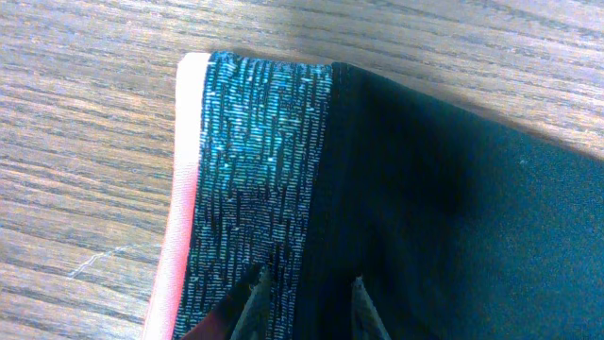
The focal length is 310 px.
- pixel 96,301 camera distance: 10.0 cm
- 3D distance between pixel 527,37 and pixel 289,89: 9.2 cm
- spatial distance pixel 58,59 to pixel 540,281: 18.7 cm
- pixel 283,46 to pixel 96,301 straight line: 10.8 cm
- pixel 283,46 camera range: 11.2 cm
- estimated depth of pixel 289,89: 10.0 cm
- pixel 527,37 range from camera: 11.4 cm
